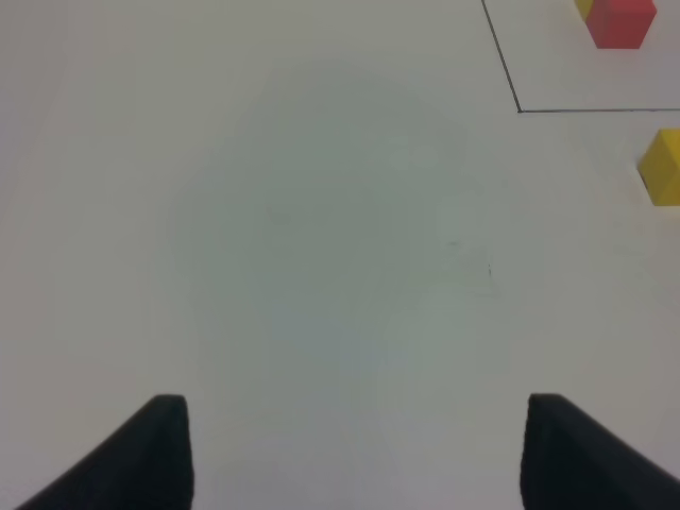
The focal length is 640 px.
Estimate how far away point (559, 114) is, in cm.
51.0
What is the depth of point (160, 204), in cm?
44.3
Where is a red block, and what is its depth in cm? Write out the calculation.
Pixel: (619, 23)
Edge pixels: (587, 24), (650, 24)
Apparent span = 650 - 587 = 63 px
Physical span ~ 5.2 cm
Depth = focal length * physical span / apparent span = 640 * 5.2 / 63 = 52.8 cm
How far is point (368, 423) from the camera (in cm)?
35.7
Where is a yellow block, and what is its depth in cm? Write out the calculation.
Pixel: (660, 165)
Edge pixels: (659, 132), (659, 205)
Apparent span = 205 - 132 = 73 px
Physical span ~ 5.2 cm
Depth = focal length * physical span / apparent span = 640 * 5.2 / 73 = 45.6 cm
